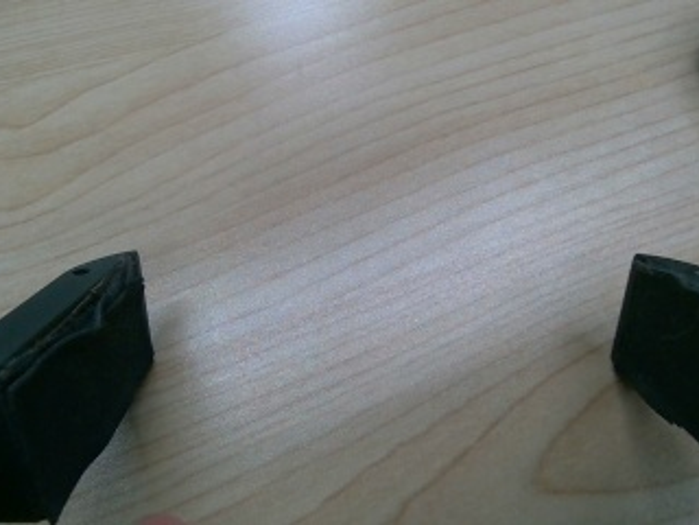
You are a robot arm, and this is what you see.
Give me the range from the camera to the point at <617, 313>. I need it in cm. 10.1 centimeters
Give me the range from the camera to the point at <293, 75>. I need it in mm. 125 millimeters
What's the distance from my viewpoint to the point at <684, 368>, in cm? 7.0 centimeters
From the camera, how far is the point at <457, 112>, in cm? 12.1 centimeters
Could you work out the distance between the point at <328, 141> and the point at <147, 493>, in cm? 8.5 centimeters
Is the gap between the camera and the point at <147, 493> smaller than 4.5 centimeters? No
